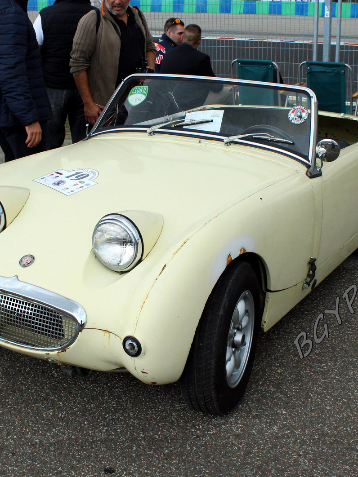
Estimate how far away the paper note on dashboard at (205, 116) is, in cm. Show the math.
Endpoints: (185, 117), (221, 121)
True size ≈ 21.5 cm
Apparent size = √((221 - 185)² + (121 - 117)²) = 36 px
Focal length ≈ 610 px
Distance = focal length × true size / apparent size = 610 × 21.5 / 36 = 364.3 cm
